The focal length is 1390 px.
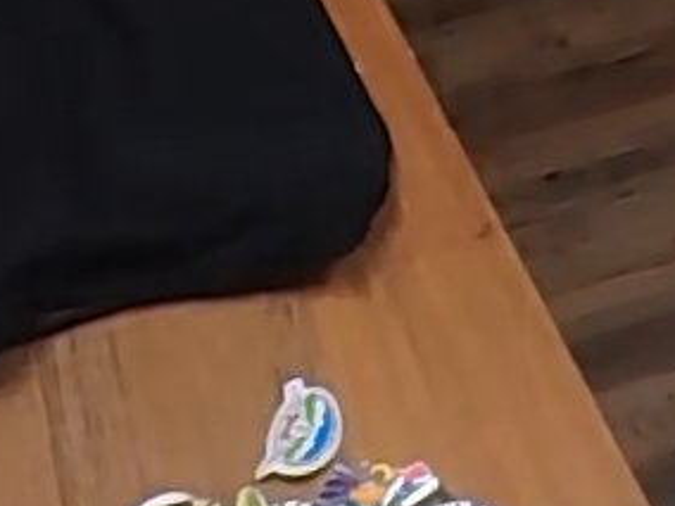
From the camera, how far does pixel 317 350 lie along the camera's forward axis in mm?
842

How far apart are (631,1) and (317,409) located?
4.920ft

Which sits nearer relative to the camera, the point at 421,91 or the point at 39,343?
the point at 39,343

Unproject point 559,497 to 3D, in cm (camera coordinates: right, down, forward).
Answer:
(12.5, 13.8, 78.8)

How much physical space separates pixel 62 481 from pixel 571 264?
1161mm

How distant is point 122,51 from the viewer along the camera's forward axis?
1.00 metres

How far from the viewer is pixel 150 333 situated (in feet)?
2.83

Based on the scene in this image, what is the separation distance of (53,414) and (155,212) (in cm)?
13.2

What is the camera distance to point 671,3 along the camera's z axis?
2162 mm

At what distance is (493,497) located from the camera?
0.79 metres

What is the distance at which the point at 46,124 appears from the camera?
0.92 m

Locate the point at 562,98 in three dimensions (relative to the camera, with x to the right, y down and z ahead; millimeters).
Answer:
(325, -224, 1999)

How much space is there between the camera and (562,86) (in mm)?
2013

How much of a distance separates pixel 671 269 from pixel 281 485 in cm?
117.2

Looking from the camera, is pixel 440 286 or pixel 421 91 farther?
pixel 421 91

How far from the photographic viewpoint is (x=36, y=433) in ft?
2.68

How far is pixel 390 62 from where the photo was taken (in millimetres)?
1012

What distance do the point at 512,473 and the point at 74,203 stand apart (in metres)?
0.31

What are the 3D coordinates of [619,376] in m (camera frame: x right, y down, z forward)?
(0.354, 0.155, 1.749)

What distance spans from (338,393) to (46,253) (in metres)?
0.19
